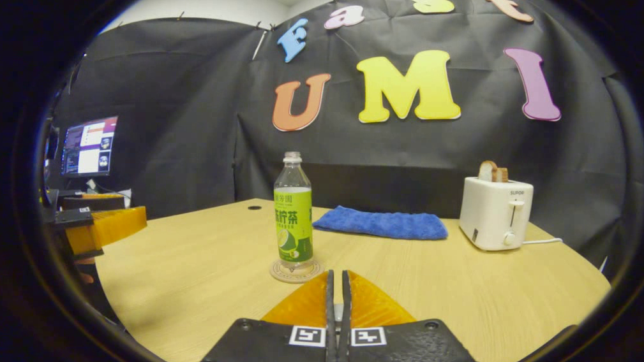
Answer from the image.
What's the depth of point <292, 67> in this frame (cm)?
92.2 cm

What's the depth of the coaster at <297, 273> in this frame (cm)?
29.3 cm

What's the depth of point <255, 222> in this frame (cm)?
57.2 cm

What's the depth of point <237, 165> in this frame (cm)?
109.2 cm

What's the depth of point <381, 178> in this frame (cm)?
65.2 cm

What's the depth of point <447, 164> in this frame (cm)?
52.1 cm

